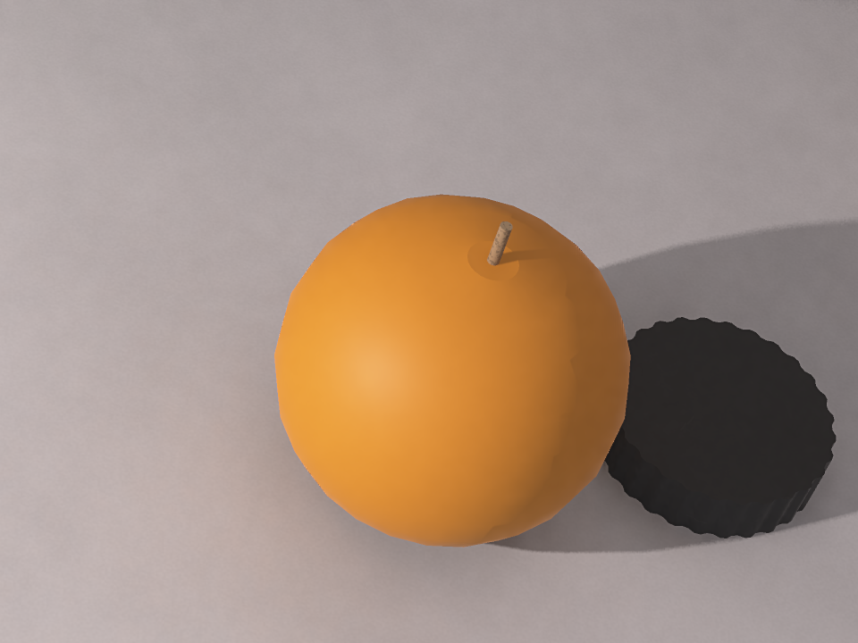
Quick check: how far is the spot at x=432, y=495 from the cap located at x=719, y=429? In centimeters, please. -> Around 9.1 cm, point to point.
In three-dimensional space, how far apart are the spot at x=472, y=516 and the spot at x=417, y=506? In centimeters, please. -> The distance is about 1.1 cm.
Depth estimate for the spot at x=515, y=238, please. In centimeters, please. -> Roughly 46.6 cm.
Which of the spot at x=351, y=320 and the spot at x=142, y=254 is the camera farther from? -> The spot at x=142, y=254, it's more distant.
